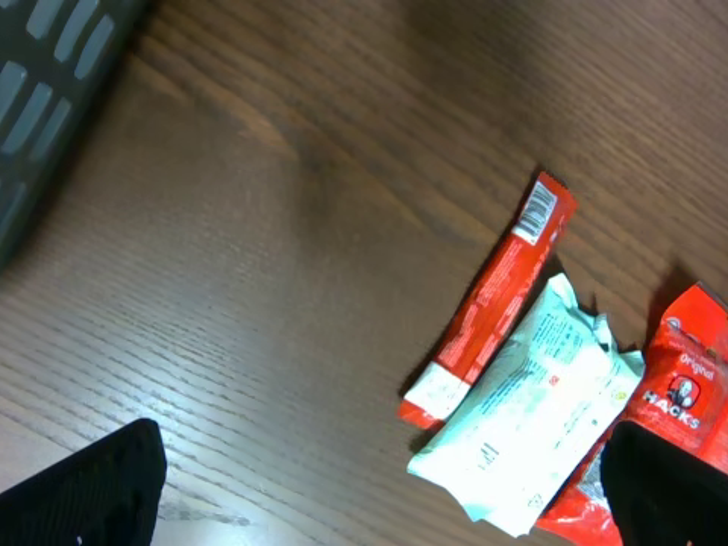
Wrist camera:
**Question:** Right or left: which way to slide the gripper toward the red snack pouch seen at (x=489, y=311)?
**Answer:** Right, that's it.

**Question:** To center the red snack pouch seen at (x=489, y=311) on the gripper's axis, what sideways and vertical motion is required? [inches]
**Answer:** Go 2.4 inches to the right and 2.5 inches down.

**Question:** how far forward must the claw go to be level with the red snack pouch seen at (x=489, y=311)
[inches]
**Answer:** The red snack pouch seen at (x=489, y=311): 6.3 inches.

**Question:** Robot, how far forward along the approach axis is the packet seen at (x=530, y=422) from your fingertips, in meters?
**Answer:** 0.128 meters.

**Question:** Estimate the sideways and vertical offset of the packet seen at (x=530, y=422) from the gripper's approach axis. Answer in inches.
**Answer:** To center the packet seen at (x=530, y=422) on the tool axis, the gripper moves 3.1 inches to the right and 4.4 inches down.

